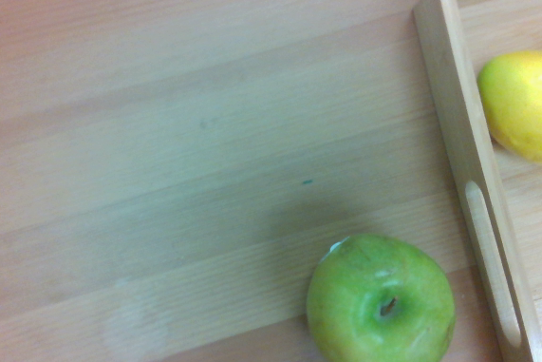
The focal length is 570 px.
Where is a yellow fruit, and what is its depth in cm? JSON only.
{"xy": [519, 104], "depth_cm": 27.3}
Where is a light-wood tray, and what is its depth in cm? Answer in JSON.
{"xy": [477, 216], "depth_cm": 28.6}
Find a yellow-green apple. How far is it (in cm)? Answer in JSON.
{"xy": [381, 310], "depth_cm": 24.6}
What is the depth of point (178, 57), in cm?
29.5
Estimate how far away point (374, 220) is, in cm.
29.9
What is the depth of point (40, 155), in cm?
28.7
